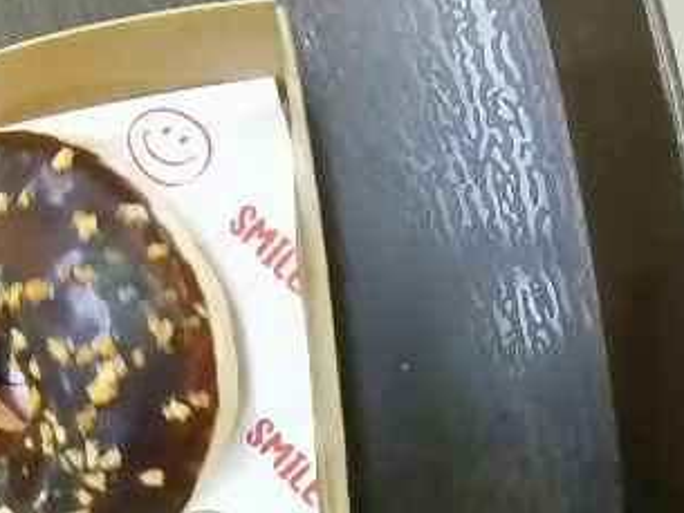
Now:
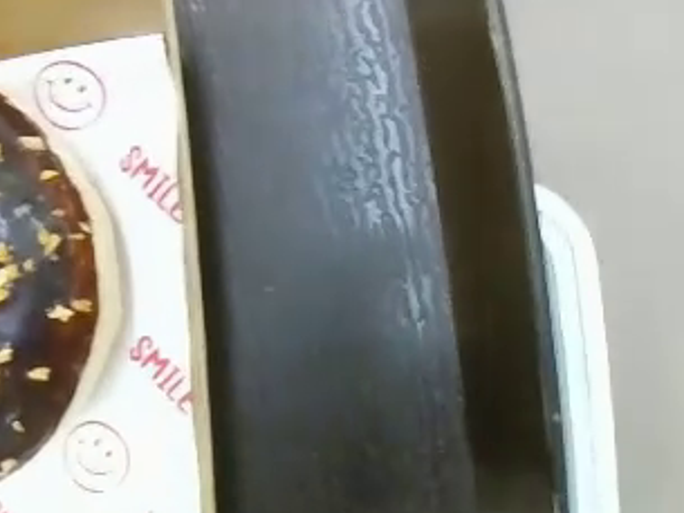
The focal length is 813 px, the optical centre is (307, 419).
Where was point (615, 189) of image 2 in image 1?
out of view
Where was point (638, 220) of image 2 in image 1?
out of view
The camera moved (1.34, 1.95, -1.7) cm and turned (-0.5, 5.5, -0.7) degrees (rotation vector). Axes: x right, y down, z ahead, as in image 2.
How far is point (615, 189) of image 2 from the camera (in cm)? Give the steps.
Match in image 1: out of view, so can't triangulate
Depth by eye ≈ 36.1 cm
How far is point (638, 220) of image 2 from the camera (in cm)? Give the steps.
Match in image 1: out of view, so can't triangulate
Depth by eye ≈ 36.2 cm
